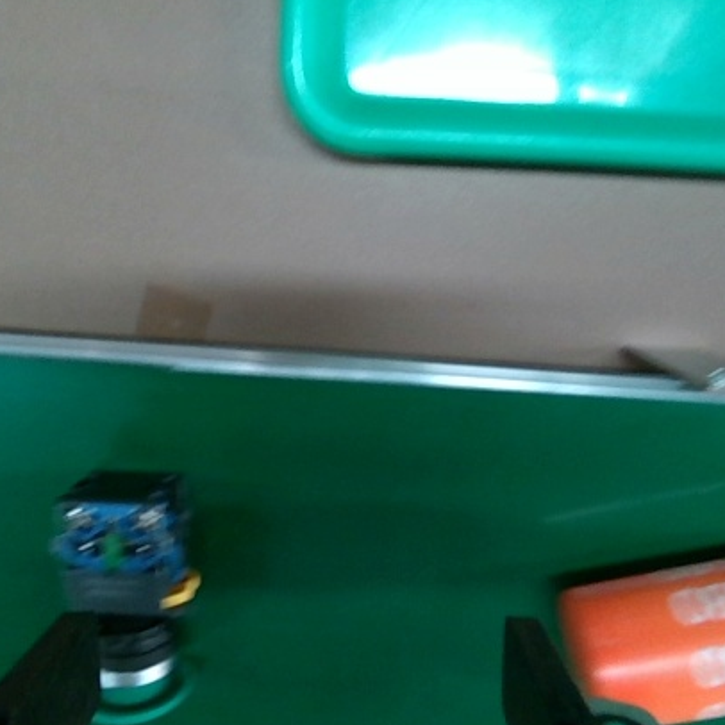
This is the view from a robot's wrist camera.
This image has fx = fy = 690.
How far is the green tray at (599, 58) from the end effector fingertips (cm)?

23.3

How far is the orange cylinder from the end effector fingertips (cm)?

13.9

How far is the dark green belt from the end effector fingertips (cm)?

7.8

